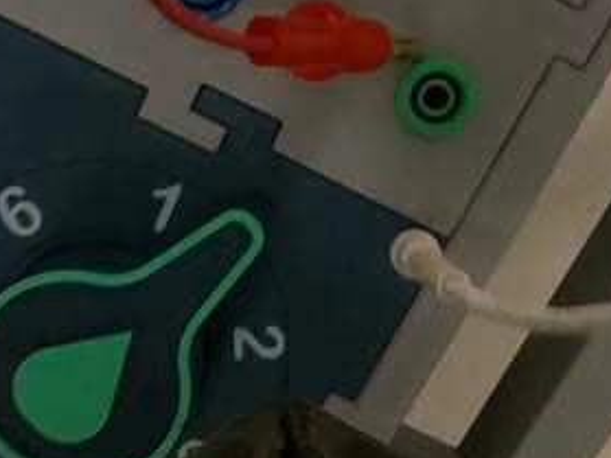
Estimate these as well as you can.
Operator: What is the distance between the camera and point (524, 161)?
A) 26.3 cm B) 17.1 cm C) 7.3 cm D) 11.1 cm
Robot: B
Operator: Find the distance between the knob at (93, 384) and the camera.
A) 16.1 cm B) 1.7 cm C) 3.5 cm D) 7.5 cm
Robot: A
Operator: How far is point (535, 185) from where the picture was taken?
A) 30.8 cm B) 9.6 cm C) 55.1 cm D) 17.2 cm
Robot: D
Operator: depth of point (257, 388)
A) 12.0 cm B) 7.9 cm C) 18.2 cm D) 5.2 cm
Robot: C
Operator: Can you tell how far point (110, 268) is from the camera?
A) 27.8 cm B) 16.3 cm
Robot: B
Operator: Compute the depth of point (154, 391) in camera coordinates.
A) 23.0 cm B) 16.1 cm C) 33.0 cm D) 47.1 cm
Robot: B
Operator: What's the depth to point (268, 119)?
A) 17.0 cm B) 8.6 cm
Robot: A
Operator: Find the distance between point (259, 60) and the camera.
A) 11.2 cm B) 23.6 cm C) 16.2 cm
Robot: C
